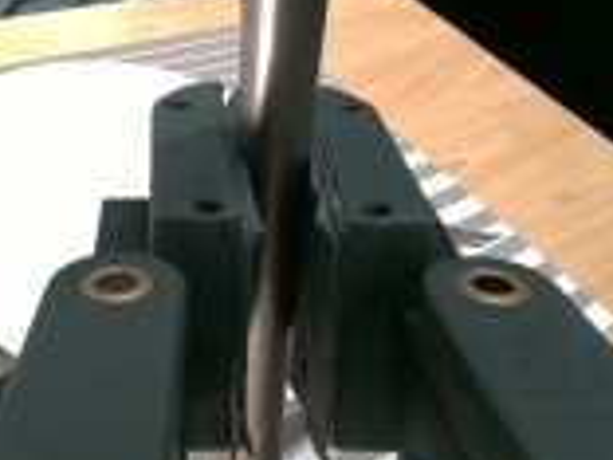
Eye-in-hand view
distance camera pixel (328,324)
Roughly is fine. Roughly 9 centimetres.
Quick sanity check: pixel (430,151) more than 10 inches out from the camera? yes
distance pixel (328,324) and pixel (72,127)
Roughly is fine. It comes to 34 centimetres.
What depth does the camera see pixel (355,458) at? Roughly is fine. Around 36 centimetres.
